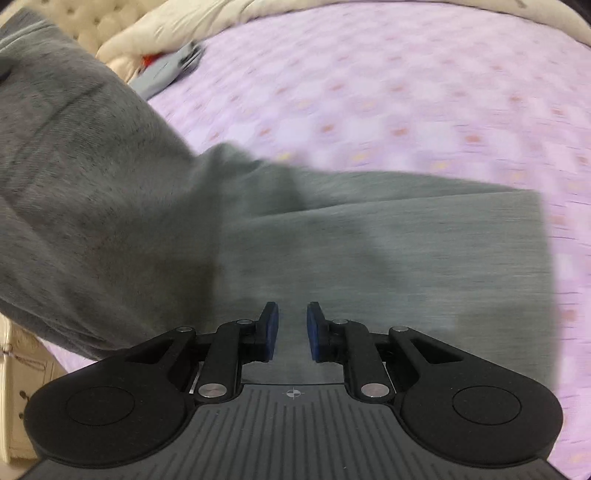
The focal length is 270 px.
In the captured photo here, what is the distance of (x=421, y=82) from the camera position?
0.27 meters

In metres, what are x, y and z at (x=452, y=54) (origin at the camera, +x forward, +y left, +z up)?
(0.275, -0.226, 0.276)

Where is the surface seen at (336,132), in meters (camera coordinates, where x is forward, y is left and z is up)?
(0.265, -0.044, 0.118)

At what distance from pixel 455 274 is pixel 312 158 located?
16.8cm

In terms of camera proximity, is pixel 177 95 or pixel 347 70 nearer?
pixel 347 70

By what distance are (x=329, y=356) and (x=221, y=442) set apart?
53 millimetres

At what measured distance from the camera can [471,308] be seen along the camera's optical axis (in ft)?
0.48

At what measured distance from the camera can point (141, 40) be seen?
0.64m

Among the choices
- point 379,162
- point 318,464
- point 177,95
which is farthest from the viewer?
point 177,95

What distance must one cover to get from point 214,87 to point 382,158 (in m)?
0.34

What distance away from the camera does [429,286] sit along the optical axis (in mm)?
158

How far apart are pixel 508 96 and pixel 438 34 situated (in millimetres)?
195

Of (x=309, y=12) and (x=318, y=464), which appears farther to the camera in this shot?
(x=309, y=12)

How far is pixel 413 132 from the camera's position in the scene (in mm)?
236

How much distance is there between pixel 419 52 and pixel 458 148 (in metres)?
0.21

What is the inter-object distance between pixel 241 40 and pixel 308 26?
6.79 inches

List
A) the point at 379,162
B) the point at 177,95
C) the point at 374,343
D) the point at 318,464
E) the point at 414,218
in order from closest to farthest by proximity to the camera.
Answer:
the point at 318,464 < the point at 374,343 < the point at 414,218 < the point at 379,162 < the point at 177,95

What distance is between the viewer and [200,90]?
1.399 feet

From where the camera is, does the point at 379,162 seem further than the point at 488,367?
Yes

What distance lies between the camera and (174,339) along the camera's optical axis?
0.264 feet

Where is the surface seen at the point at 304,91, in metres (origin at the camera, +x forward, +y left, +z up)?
(0.317, -0.015, 0.202)

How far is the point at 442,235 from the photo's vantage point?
6.87 inches

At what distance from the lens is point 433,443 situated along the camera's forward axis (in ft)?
0.13
